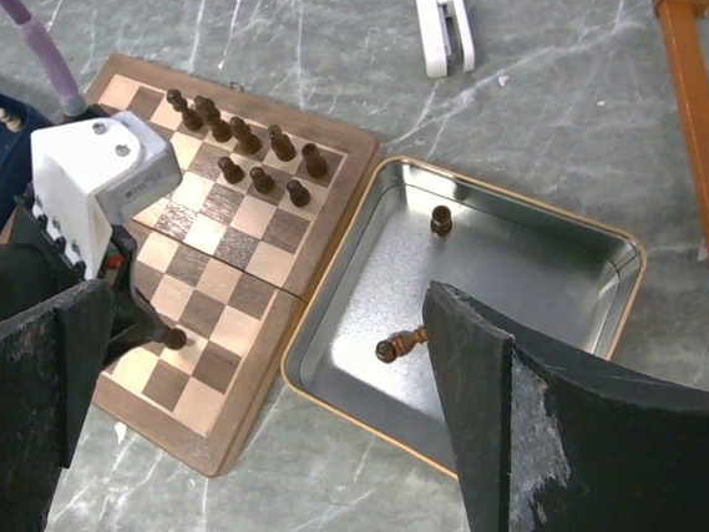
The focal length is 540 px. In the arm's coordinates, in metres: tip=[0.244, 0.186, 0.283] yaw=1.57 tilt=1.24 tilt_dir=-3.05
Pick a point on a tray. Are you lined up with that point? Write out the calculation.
Tray: pixel (535, 270)
Going straight down, the gripper lands at: (376, 383)
Error right in the picture ≈ 0.120 m
Error up in the picture ≈ 0.077 m
Picture right, in the arm's axes = (cos(yaw), sin(yaw)) = (cos(1.57), sin(1.57)) = (0.001, 1.000)
Picture up, in the arm's axes = (-sin(yaw), cos(yaw)) = (-1.000, 0.001)
Move = error right * picture right + error up * picture up = 0.120 * (0.001, 1.000) + 0.077 * (-1.000, 0.001) = (-0.077, 0.120) m
Target = tip + move = (0.244, 0.186) + (-0.077, 0.120) = (0.167, 0.306) m
Length of the move = sqrt((-0.077)^2 + 0.120^2) = 0.143 m
Lined up (within 0.02 m)? 0.143 >= 0.02, so no
